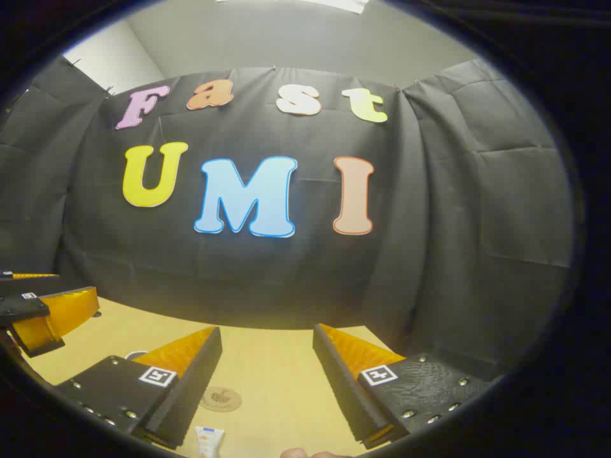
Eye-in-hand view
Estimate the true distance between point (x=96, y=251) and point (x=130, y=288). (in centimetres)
Roughly 27 centimetres.

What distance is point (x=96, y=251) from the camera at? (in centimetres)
The camera is 53 centimetres from point (x=96, y=251).

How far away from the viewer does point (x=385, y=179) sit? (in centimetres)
Approximately 75 centimetres.

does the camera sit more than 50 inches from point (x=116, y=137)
Nope

